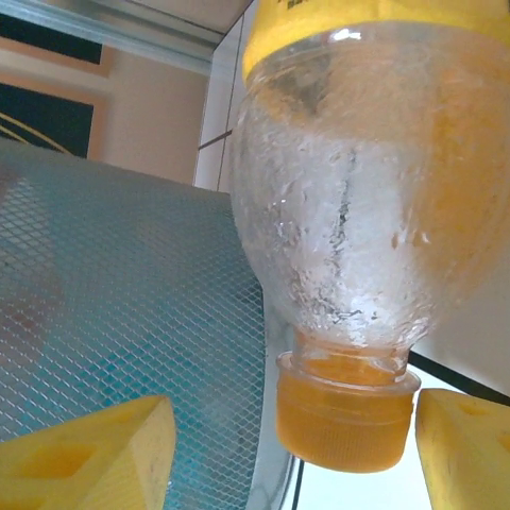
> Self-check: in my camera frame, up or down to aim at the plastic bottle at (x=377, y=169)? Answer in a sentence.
That's a move up.
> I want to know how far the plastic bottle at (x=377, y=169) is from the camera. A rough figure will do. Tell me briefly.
Looks like 7 cm.
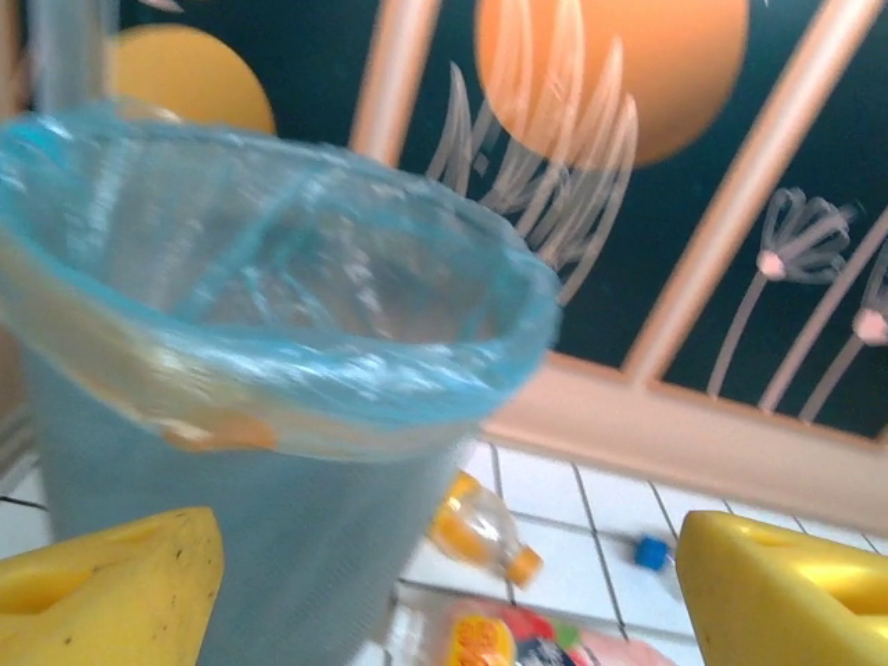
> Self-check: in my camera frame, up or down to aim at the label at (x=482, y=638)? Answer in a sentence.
That's a move down.
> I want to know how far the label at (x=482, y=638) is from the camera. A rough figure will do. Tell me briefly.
Looks like 35 cm.
